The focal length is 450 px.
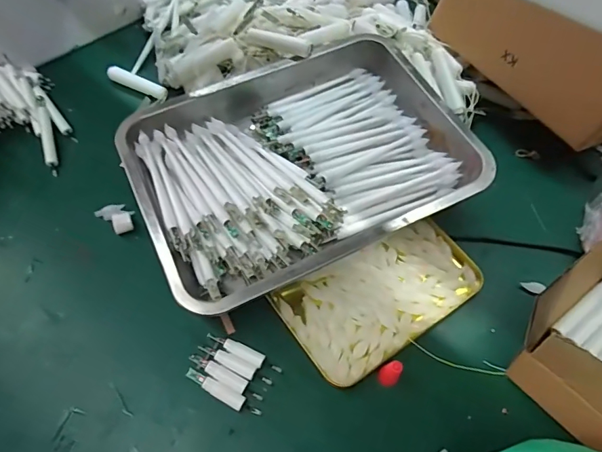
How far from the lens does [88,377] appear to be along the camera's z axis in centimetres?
41.9

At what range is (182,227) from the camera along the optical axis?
1.435 feet

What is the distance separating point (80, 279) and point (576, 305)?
48.5 cm

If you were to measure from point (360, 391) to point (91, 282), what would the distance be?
29.6 centimetres

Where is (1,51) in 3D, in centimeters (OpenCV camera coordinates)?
(-40.8, -23.6, 61.0)

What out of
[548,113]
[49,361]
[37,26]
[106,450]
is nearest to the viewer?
[106,450]

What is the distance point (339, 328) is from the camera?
1.442 feet

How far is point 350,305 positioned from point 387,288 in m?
0.045

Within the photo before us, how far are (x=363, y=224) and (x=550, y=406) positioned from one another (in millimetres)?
232

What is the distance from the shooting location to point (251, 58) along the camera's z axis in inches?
22.80

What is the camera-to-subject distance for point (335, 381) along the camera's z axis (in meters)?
0.414

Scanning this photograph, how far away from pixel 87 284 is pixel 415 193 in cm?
36.3

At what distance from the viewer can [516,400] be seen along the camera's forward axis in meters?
0.413

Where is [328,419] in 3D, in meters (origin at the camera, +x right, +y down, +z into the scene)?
(0.025, 0.173, 0.403)

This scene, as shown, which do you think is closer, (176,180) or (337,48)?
(176,180)

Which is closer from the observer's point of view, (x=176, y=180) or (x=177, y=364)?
(x=177, y=364)

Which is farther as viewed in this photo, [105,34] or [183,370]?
[105,34]

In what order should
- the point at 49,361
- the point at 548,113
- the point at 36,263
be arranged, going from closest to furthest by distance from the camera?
the point at 49,361 → the point at 36,263 → the point at 548,113

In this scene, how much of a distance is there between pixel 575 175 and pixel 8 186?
69.9 centimetres

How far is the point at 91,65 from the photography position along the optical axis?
2.171ft

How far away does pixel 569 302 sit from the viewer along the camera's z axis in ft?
1.286

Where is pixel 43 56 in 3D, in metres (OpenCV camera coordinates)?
(-0.376, -0.247, 0.657)

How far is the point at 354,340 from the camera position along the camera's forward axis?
433 mm
